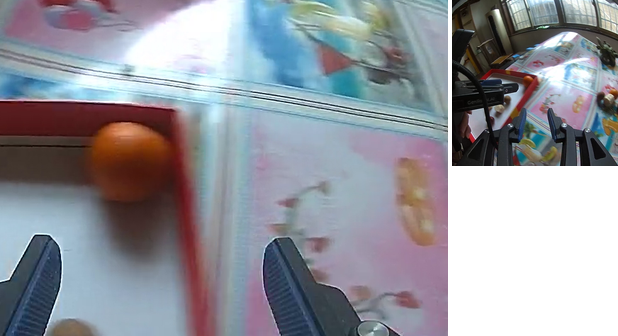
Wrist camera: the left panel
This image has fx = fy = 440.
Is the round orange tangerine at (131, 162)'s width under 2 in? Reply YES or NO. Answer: YES
